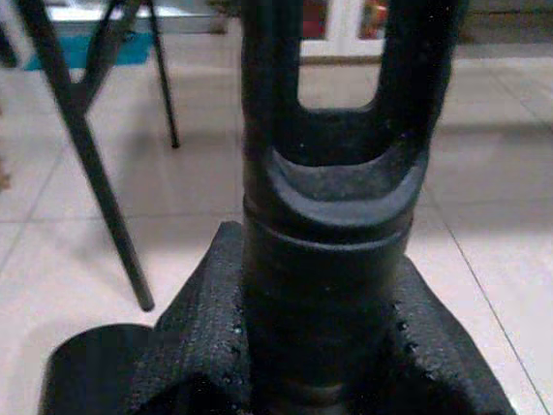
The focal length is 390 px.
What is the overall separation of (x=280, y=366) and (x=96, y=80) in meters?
0.609

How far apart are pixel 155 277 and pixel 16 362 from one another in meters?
0.289

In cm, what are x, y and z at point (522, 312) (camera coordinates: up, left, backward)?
(-22.1, -51.7, -83.4)

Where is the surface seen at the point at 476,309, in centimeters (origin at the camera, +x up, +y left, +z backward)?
(-21.6, -42.1, -83.6)

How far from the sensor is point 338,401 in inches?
2.58

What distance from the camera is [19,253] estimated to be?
0.902m

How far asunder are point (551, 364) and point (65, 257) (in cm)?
103.5

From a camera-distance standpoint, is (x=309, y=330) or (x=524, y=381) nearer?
(x=309, y=330)

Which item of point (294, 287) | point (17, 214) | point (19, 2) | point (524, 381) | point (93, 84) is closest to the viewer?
point (294, 287)

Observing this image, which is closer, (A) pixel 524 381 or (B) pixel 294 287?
(B) pixel 294 287

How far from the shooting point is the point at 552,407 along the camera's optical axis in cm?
70.4

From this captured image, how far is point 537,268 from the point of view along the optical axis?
0.915 metres

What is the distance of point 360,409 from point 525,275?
1.002 metres

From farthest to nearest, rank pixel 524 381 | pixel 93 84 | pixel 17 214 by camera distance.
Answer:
pixel 17 214 → pixel 524 381 → pixel 93 84

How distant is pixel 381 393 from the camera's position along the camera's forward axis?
0.064m

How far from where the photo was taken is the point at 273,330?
60mm

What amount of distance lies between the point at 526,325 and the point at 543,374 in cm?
10.1

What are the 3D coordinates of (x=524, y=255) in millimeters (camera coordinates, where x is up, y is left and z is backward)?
(-114, -589, -941)

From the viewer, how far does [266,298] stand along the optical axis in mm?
59

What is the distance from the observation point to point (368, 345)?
2.41 inches

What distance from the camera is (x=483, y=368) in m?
0.057

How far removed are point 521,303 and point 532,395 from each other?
0.196 meters

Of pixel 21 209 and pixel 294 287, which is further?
pixel 21 209
